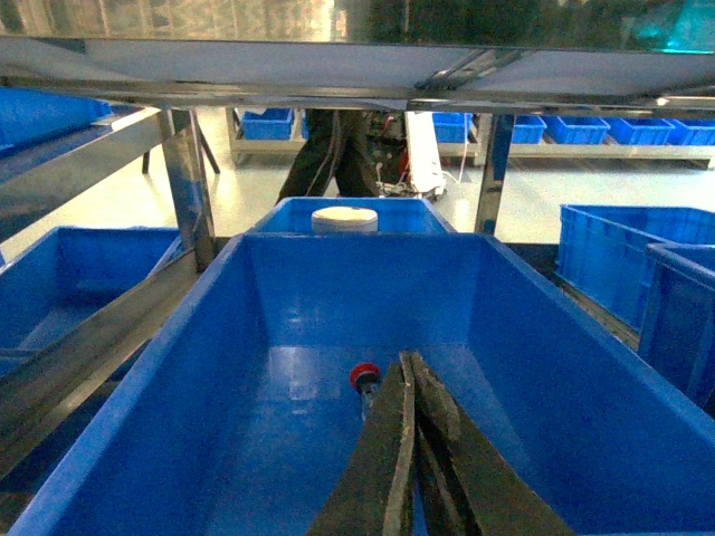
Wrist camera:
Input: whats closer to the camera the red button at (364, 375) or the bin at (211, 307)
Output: bin
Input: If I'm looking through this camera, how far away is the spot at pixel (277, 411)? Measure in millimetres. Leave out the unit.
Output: 525
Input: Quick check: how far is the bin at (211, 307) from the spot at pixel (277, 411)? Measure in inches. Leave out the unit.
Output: 6.4
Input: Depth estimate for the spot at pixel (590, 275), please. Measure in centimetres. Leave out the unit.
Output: 91.4
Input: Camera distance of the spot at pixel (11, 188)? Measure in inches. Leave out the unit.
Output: 19.9
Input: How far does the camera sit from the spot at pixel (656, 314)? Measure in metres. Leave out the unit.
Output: 0.616
